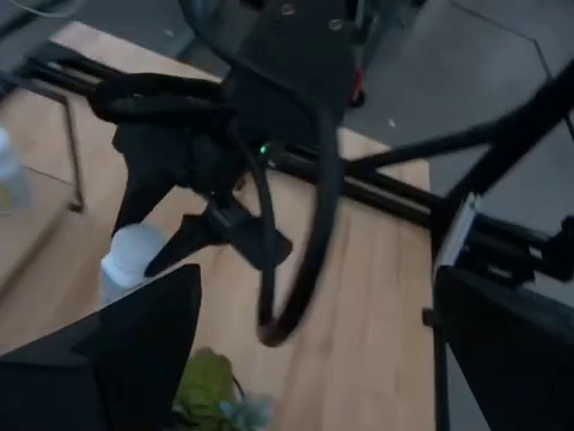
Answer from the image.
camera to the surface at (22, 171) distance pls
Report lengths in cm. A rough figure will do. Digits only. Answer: 42
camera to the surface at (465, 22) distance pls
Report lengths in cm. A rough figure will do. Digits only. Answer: 380
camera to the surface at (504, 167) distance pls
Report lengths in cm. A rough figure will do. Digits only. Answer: 57
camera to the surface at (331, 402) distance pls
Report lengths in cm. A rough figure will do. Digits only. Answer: 46
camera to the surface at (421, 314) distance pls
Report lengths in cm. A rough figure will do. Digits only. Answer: 58
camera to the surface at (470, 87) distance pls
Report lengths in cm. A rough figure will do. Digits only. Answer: 295
